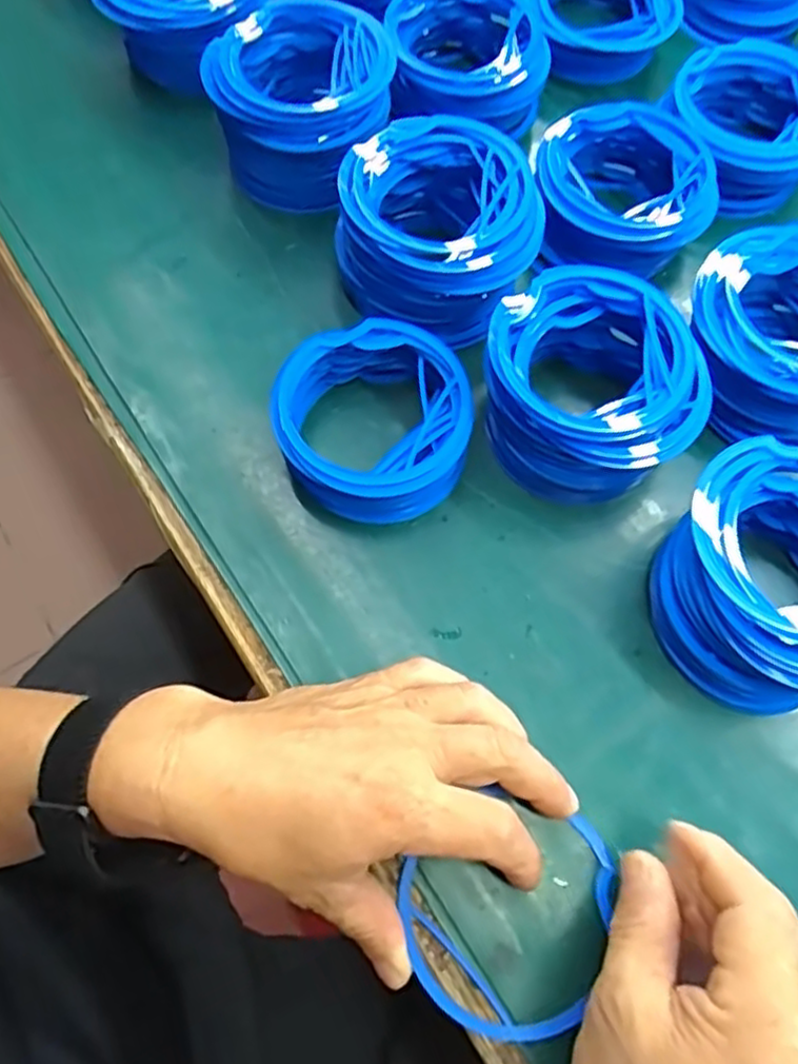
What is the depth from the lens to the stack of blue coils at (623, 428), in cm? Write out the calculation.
Edge pixels: (591, 266), (591, 503)
True span parallel to the image plane ≈ 12.3 cm
Span in pixels = 503 - 266 = 237 px
Focal length ≈ 720 px
Distance = focal length · true span / span in pixels = 720 · 12.3 / 237 = 37.4 cm
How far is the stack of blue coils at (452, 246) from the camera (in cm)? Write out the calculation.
Edge pixels: (448, 115), (449, 346)
True span parallel to the image plane ≈ 12.8 cm
Span in pixels = √((449 - 448)² + (346 - 115)²) = 231 px
Distance = focal length · true span / span in pixels = 720 · 12.8 / 231 = 39.9 cm
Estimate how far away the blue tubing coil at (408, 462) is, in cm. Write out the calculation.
Edge pixels: (372, 317), (372, 524)
True span parallel to the image plane ≈ 10.6 cm
Span in pixels = 524 - 317 = 207 px
Distance = focal length · true span / span in pixels = 720 · 10.6 / 207 = 36.9 cm
